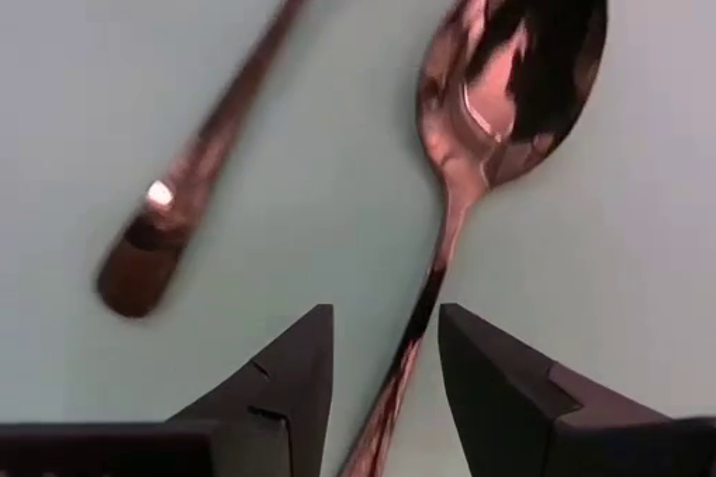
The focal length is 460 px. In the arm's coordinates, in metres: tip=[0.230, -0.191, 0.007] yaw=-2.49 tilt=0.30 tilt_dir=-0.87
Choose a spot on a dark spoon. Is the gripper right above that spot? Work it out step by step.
Dark spoon: at (497, 85)
Where the gripper would land: (395, 320)
Error right in the picture ≈ 0.022 m
Error up in the picture ≈ 0.056 m
Picture right, in the arm's axes = (cos(yaw), sin(yaw)) = (cos(-2.49), sin(-2.49)) = (-0.795, -0.606)
Picture up, in the arm's axes = (-sin(yaw), cos(yaw)) = (0.606, -0.795)
Move = error right · picture right + error up · picture up = 0.022 · (-0.795, -0.606) + 0.056 · (0.606, -0.795) = (0.016, -0.058) m
Goal = tip + move = (0.230, -0.191) + (0.016, -0.058) = (0.246, -0.249) m
Length of the move = √(0.016² + (-0.058)²) = 0.060 m
Lined up (within 0.02 m)? 0.060 ≥ 0.02, so no
